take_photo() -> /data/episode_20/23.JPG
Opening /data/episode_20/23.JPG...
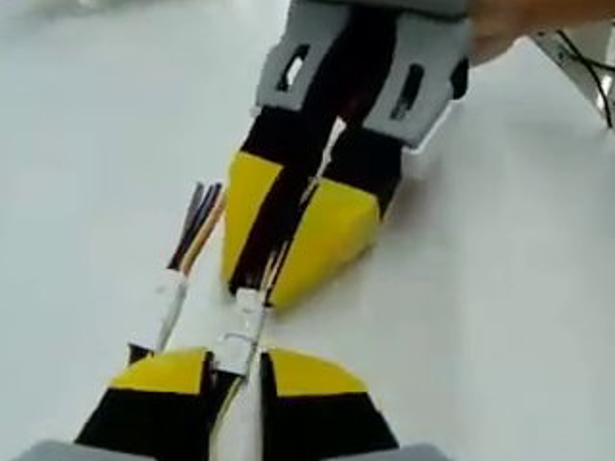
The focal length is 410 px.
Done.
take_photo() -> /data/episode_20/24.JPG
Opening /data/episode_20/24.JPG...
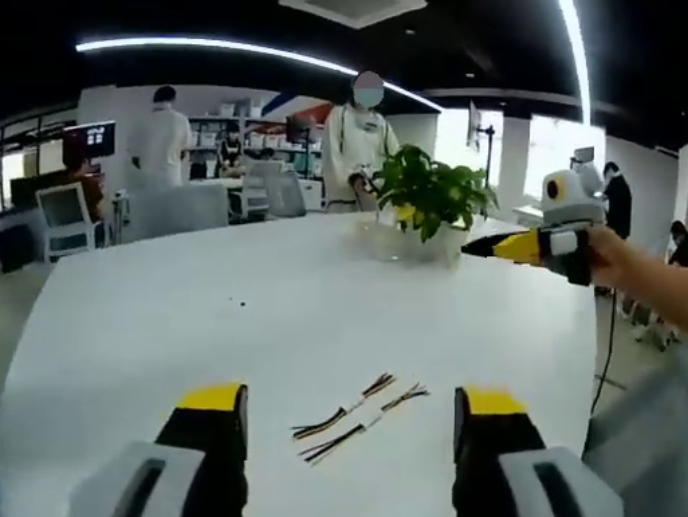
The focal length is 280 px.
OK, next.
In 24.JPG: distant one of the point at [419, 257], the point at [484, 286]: the point at [419, 257]
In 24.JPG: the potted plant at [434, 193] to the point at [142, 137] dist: 89.4 inches
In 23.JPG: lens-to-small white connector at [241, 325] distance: 5.5 inches
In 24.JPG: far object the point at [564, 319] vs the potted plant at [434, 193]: the potted plant at [434, 193]
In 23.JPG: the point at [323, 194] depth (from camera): 5.5 inches
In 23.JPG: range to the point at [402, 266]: 6.6 inches
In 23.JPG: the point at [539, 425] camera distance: 4.5 inches
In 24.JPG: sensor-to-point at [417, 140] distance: 236.5 inches
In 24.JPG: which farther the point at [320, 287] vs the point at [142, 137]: the point at [142, 137]
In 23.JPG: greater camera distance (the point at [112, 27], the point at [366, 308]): the point at [112, 27]
